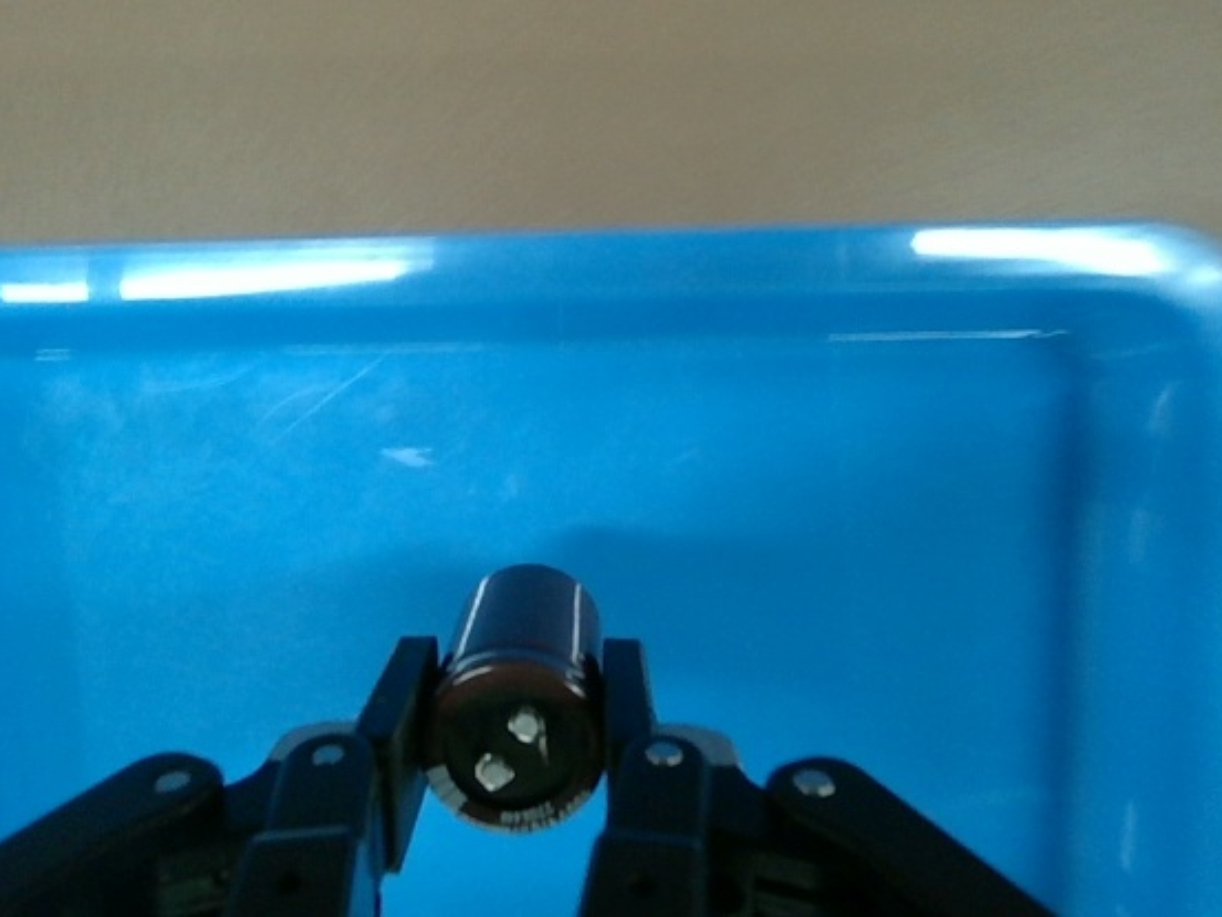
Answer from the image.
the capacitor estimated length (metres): 0.047
